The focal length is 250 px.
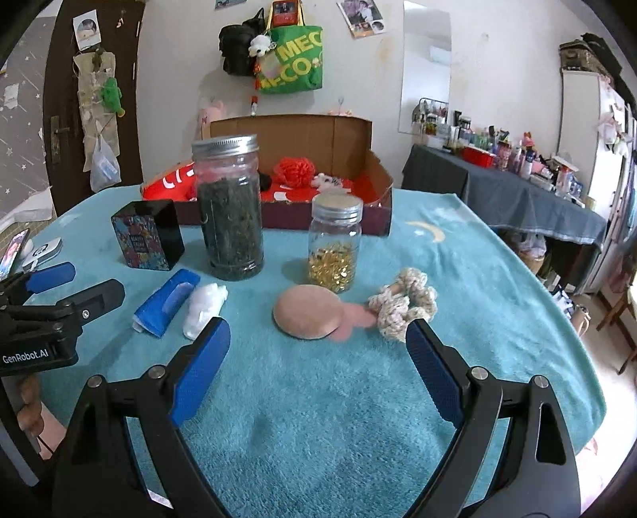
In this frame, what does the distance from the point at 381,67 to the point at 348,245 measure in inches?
53.11

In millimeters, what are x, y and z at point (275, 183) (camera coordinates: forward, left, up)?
(475, 82, 143)

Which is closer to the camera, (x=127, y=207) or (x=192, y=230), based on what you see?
(x=127, y=207)

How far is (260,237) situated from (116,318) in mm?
161

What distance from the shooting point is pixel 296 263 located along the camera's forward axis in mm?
250

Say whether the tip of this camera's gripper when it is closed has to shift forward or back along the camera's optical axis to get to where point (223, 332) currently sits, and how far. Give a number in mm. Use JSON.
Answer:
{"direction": "back", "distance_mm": 23}

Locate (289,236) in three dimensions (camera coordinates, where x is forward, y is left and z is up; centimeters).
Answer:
(29.8, 3.3, 2.1)

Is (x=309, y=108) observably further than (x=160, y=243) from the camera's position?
Yes

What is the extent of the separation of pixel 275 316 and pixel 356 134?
427 millimetres

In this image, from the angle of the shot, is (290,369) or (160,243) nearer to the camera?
(290,369)

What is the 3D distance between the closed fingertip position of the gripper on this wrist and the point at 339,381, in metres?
0.05

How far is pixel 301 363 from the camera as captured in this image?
15.1 centimetres

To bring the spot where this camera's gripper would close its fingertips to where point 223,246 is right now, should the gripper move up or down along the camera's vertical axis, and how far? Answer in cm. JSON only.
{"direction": "up", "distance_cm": 4.3}

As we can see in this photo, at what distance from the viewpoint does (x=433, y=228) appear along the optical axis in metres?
0.34

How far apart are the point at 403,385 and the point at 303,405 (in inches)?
2.55

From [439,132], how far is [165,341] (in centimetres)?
147.5

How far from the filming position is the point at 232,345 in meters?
0.16

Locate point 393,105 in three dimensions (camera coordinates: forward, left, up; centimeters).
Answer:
(114.0, -42.6, 82.4)

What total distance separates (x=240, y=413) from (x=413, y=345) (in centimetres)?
10.3

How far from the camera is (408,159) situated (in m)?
1.29

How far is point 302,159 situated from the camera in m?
0.44

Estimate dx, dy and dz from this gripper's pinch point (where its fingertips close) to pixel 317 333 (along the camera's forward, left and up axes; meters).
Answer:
(0.038, 0.000, -0.019)

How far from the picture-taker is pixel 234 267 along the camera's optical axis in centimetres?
21.7

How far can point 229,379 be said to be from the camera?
0.444 feet

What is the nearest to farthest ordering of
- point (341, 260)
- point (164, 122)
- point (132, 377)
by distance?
point (132, 377)
point (341, 260)
point (164, 122)

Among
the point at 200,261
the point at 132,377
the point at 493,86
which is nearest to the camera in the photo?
the point at 132,377

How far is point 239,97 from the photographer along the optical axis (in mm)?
1168
